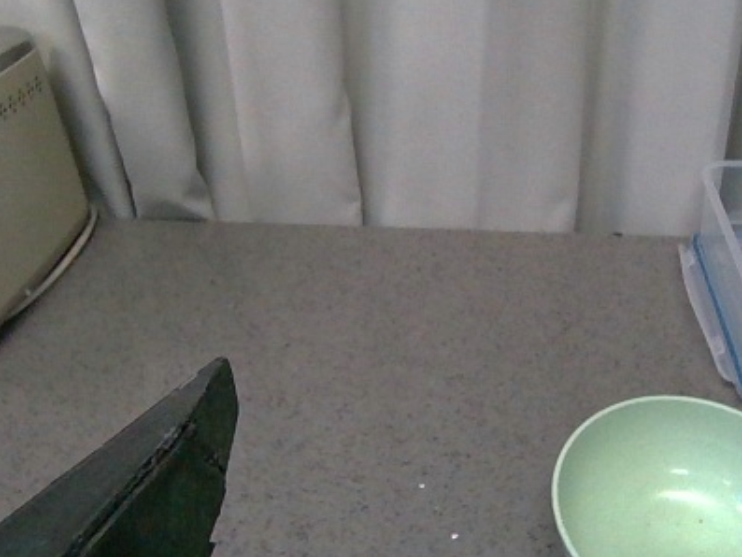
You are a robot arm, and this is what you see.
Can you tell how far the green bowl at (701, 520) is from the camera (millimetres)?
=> Approx. 403 mm.
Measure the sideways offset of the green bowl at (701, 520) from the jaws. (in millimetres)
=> 119 mm right.
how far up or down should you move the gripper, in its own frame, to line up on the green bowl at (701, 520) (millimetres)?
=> 278 mm down.
